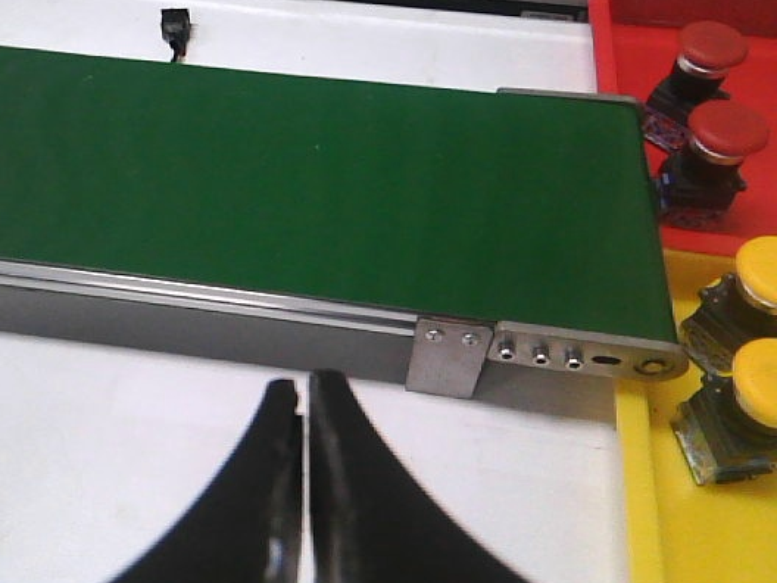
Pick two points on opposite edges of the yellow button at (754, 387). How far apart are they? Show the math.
True size ≈ 3.1 cm
Opposite edges: (754, 340), (754, 418)
Apparent size = 418 - 340 = 78 px
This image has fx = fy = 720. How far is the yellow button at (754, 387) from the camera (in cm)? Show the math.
Depth = focal length * true size / apparent size = 720 * 3.1 / 78 = 28.6 cm
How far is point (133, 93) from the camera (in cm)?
40.7
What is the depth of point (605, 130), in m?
0.38
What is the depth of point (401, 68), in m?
0.52
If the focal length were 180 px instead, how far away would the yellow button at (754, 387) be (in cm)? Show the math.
Depth = focal length * true size / apparent size = 180 * 3.1 / 78 = 7.2 cm
